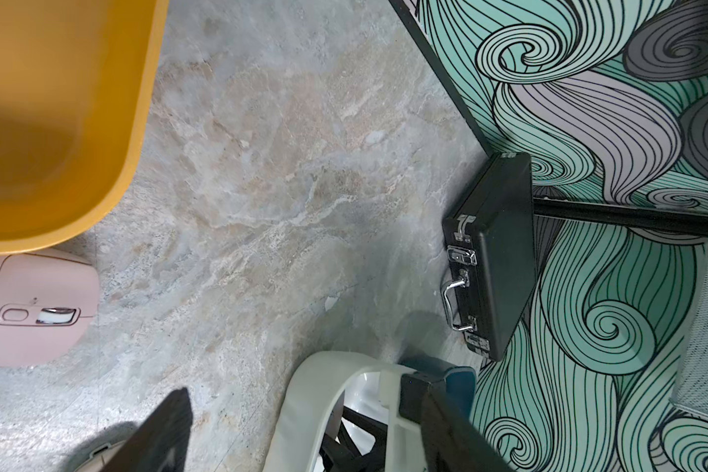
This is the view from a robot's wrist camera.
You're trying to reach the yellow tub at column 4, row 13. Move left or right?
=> left
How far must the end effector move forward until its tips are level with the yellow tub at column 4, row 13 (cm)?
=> 12.6 cm
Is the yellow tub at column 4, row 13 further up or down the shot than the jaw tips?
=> up
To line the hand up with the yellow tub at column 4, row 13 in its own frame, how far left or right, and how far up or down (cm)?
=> 14.9 cm to the left and 9.7 cm up
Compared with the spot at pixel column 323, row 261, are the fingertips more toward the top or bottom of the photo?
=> bottom
